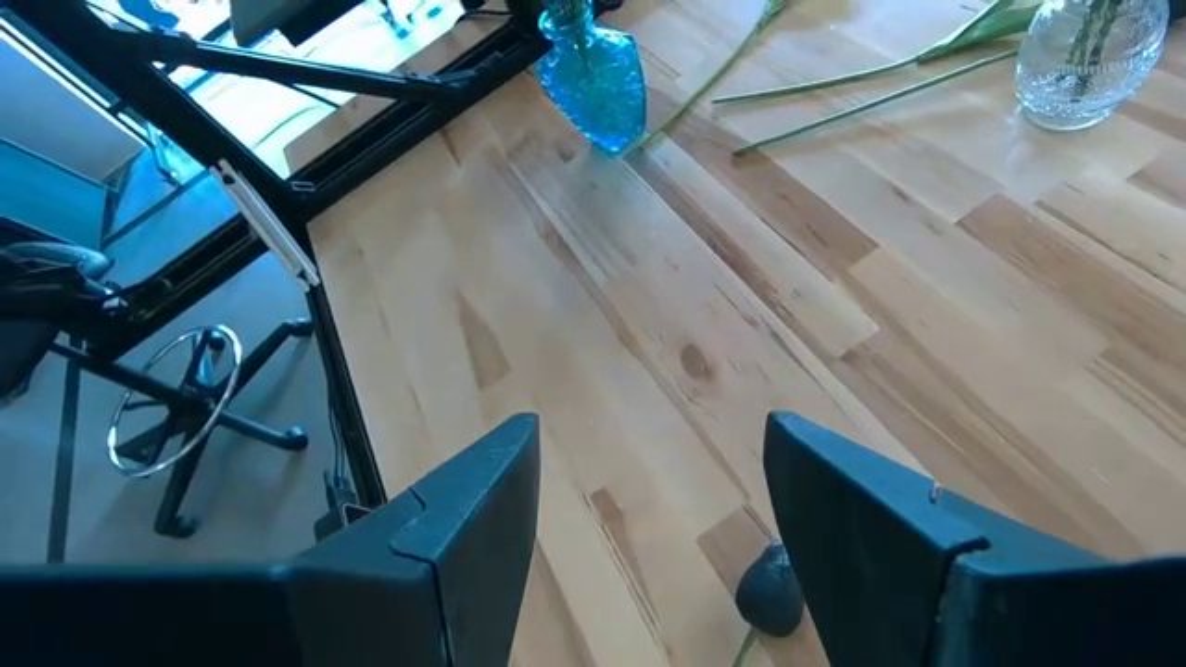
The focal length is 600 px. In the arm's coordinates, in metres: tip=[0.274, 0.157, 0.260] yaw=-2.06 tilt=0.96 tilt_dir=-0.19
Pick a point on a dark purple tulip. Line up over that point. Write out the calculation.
Dark purple tulip: pixel (768, 590)
Where the gripper would land: (817, 606)
Gap right in the image: about -0.022 m
Gap up in the image: about 0.007 m
Image right, in the arm's axes = (cos(yaw), sin(yaw)) = (cos(-2.06), sin(-2.06)) = (-0.470, -0.883)
Image up, in the arm's axes = (-sin(yaw), cos(yaw)) = (0.883, -0.470)
Move = gap right * image right + gap up * image up = -0.022 * (-0.470, -0.883) + 0.007 * (0.883, -0.470) = (0.017, 0.016) m
Goal = tip + move = (0.274, 0.157) + (0.017, 0.016) = (0.291, 0.173) m
Distance to move = sqrt(0.017^2 + 0.016^2) = 0.023 m
Already lined up (within 0.02 m)? 0.023 >= 0.02, so no
